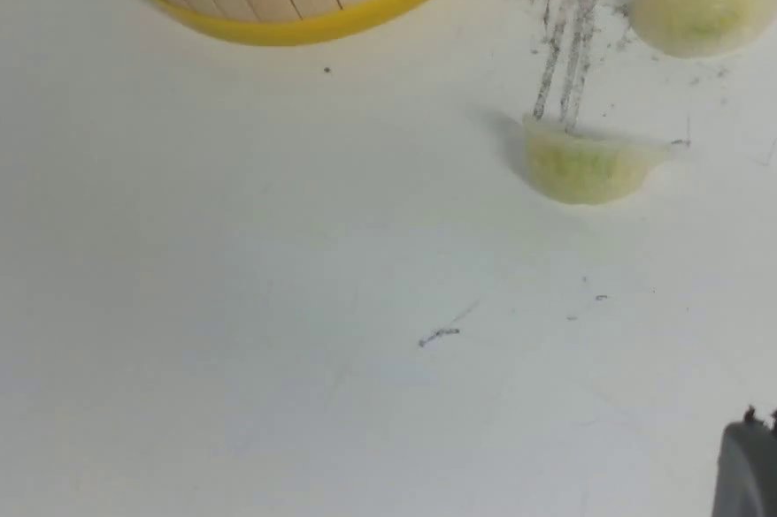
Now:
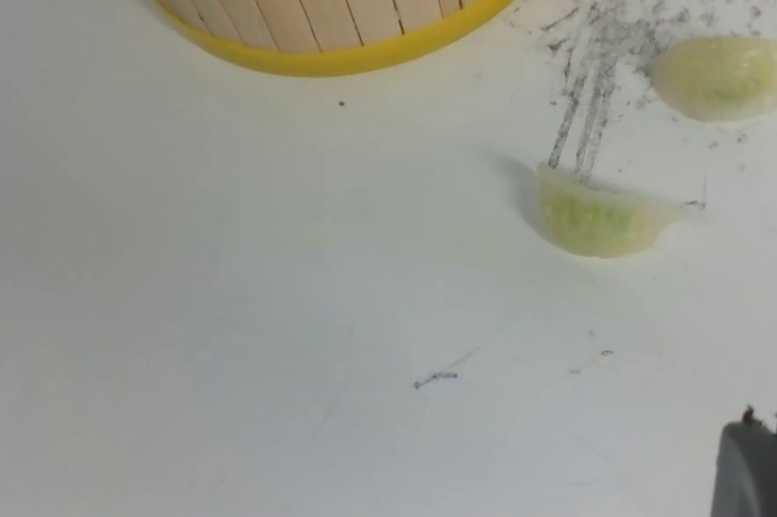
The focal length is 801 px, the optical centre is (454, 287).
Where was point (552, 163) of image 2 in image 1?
[537, 113]
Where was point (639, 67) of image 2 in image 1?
[617, 8]
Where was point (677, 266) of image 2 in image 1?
[664, 206]
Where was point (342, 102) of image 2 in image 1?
[327, 69]
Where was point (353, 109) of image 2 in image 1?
[338, 74]
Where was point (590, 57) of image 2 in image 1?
[568, 2]
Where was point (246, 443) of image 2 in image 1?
[265, 408]
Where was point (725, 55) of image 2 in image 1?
out of view
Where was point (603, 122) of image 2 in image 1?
[585, 67]
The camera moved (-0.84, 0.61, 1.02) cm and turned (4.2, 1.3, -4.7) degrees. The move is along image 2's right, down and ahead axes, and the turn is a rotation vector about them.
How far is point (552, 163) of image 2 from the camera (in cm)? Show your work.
Same point in image 1: (537, 113)
Lens distortion: small
Without the rotation = (537, 113) rotated by (-4.2, -1.3, 4.7) degrees = (529, 180)
Disparity in x = 529 - 552 = -23 px
Pixels from centre = 529 - 454 = 75 px
Depth = (focal length * move right - pixels from centre * move ahead) / disparity = (801 * (-0.84) - 75 * 1.02) / (-23) = (-672.84 - 76.5) / (-23) = -749.34 / (-23) = 32.6 cm
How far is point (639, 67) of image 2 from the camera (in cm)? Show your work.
Same point in image 1: (617, 8)
Lens distortion: small
Without the rotation = (617, 8) rotated by (-4.2, -1.3, 4.7) degrees = (614, 86)
Disparity in x = 614 - 639 = -25 px
Pixels from centre = 614 - 454 = 160 px
Depth = (focal length * move right - pixels from centre * move ahead) / disparity = (801 * (-0.84) - 160 * 1.02) / (-25) = (-672.84 - 163.2) / (-25) = -836.04 / (-25) = 33.4 cm
